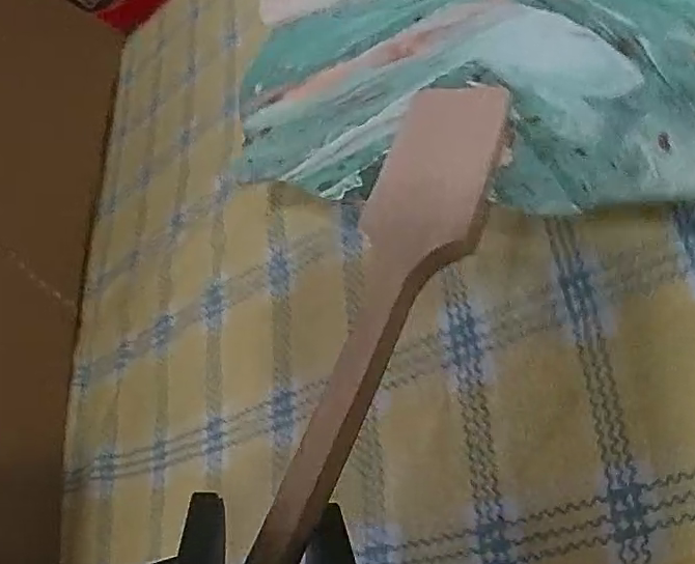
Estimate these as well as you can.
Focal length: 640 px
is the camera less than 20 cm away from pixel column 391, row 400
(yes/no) yes
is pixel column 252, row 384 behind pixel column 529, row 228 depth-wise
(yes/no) yes
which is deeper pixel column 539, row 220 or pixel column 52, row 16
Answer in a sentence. In terms of distance to the camera, between pixel column 539, row 220 and pixel column 52, row 16 the larger belongs to pixel column 52, row 16.
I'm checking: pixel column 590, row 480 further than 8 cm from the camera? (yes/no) yes
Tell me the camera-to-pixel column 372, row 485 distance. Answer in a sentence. The camera sees pixel column 372, row 485 at a depth of 14.7 cm.
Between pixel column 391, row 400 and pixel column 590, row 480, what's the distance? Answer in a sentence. The real-world distance between pixel column 391, row 400 and pixel column 590, row 480 is approximately 5.5 cm.
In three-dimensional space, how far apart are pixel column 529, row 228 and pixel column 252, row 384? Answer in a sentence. The actual distance between pixel column 529, row 228 and pixel column 252, row 384 is close to 9.3 cm.
